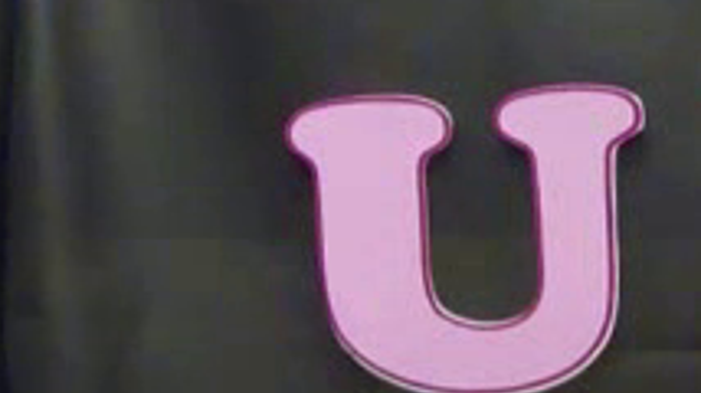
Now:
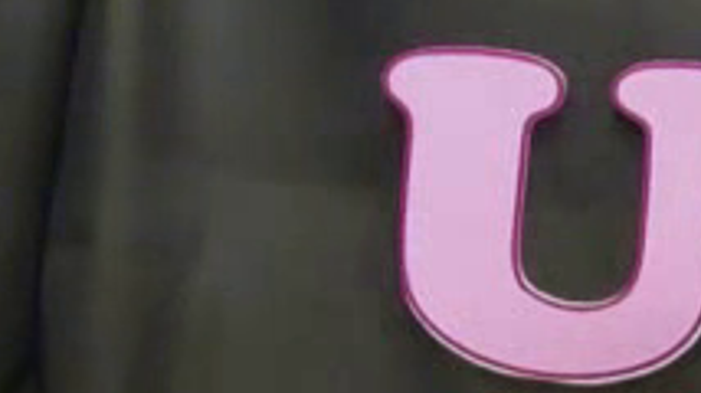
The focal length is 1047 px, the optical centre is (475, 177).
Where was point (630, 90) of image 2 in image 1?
[511, 118]
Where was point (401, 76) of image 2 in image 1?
[301, 131]
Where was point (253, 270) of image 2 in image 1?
[192, 323]
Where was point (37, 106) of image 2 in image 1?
out of view
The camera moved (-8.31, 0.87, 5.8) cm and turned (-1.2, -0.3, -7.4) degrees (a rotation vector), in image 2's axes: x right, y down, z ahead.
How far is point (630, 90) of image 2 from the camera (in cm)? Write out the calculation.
In image 1: (511, 118)
Lens distortion: too large to triangulate
Depth by eye ~ 84.8 cm
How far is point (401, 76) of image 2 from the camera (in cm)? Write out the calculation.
In image 1: (301, 131)
Lens distortion: too large to triangulate
Depth by eye ~ 88.1 cm
